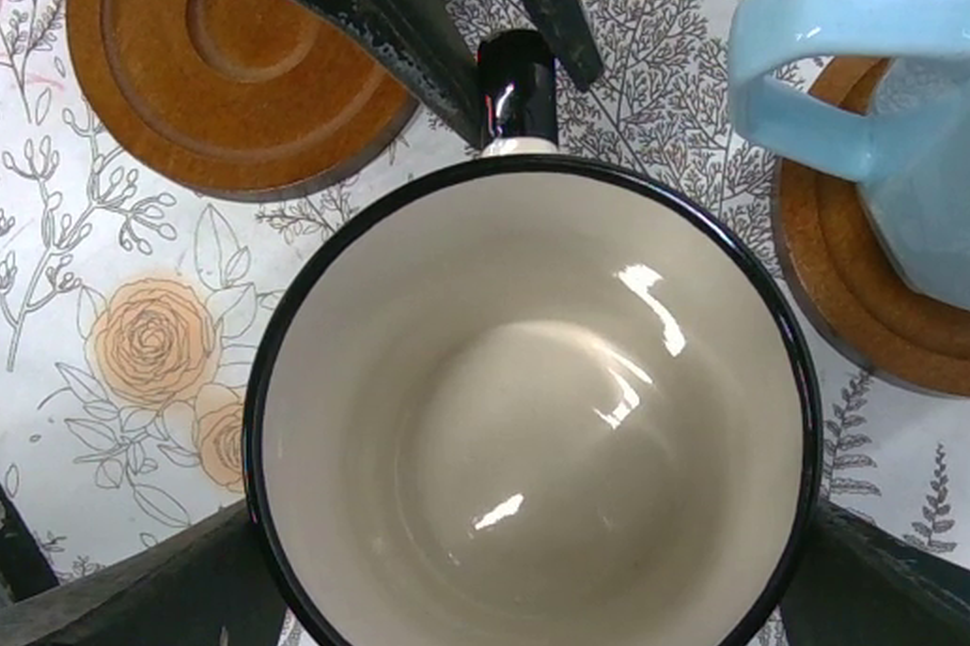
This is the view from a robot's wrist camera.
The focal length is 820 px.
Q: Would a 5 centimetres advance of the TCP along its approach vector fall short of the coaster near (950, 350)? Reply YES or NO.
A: YES
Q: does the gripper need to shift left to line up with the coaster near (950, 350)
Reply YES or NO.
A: NO
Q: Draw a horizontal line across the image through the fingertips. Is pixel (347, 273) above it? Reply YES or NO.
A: YES.
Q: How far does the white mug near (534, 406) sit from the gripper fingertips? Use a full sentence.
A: The gap from the gripper tips to the white mug near (534, 406) is around 1.8 centimetres.
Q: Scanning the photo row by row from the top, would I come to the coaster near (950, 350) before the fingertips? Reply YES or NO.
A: YES.
